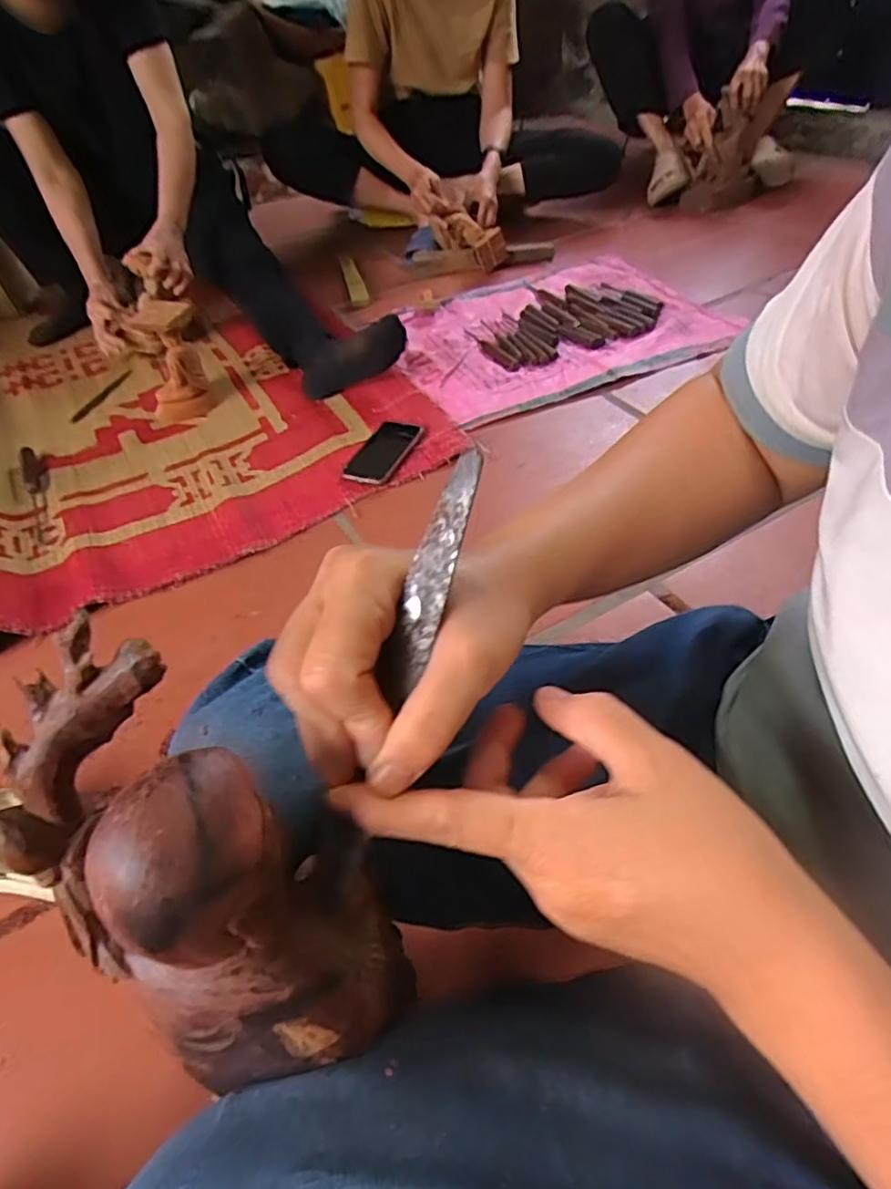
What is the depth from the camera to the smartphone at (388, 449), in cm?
103.3
